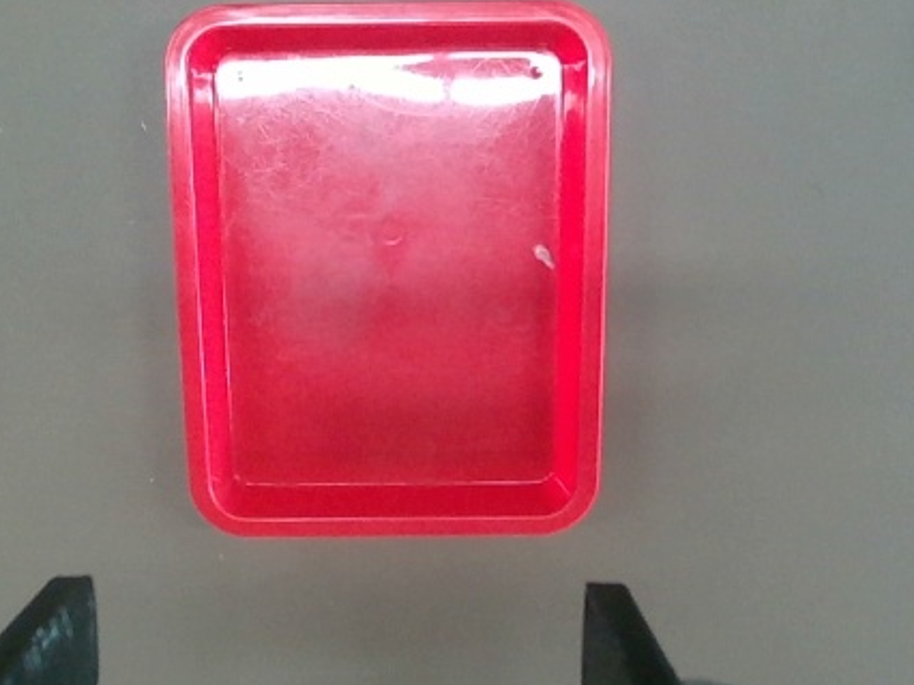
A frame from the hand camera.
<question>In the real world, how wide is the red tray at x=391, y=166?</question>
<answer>26.2 centimetres.</answer>
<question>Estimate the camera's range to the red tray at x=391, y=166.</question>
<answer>52.8 centimetres.</answer>
